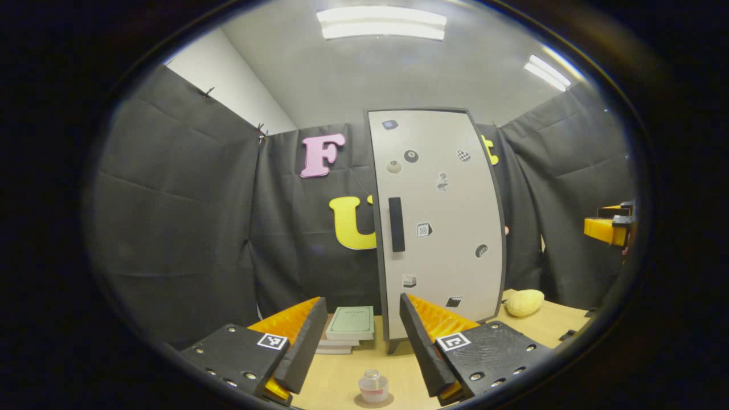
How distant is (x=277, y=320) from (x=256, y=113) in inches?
98.11

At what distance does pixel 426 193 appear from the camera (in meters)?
0.505

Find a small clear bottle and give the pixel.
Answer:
[373,386]

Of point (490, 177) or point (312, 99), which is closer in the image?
point (490, 177)

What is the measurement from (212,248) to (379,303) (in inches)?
37.70

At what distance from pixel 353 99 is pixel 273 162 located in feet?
6.613

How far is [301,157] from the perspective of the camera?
3.898ft

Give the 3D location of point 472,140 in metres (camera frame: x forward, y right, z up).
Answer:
(0.521, 0.390, 0.264)

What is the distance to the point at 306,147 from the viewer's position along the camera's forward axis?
3.995 ft

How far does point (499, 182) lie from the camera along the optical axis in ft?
3.292

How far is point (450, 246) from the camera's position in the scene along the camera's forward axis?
1.505 ft

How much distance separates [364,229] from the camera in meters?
0.985

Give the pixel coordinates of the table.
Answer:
(547, 327)

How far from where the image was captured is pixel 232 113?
92.4 centimetres

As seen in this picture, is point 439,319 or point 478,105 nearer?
point 439,319

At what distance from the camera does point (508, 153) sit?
102.2 cm

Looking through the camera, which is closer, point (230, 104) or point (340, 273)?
point (340, 273)

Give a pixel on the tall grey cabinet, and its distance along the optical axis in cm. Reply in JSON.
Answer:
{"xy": [438, 228], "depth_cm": 47.8}

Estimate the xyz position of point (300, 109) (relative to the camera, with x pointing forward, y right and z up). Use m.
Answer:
(2.589, -1.066, 1.894)

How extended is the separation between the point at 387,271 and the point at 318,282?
624 millimetres
